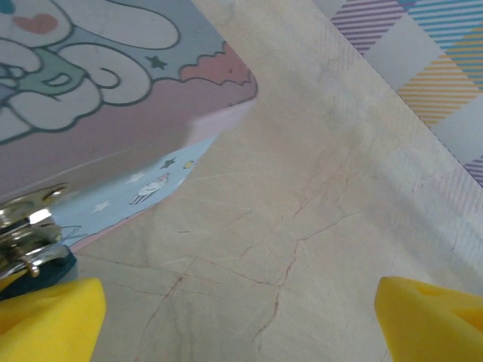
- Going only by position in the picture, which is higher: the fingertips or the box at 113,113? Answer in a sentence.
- The box at 113,113 is higher in the picture.
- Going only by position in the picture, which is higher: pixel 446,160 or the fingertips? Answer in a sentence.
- Pixel 446,160 is higher in the picture.
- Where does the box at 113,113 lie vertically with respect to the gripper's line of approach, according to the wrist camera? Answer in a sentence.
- To bring the jaws onto the box at 113,113 vertically in the wrist view, the gripper should travel 5.7cm up.
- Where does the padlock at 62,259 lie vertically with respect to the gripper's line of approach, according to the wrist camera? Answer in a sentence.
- To bring the jaws onto the padlock at 62,259 vertically in the wrist view, the gripper should travel 1.7cm up.
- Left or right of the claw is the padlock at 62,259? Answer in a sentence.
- To grasp the padlock at 62,259, the jaws have to slide left.
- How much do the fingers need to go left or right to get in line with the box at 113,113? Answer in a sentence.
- Measured left/right from the fingertips, the box at 113,113 sits 2.9cm to the left.
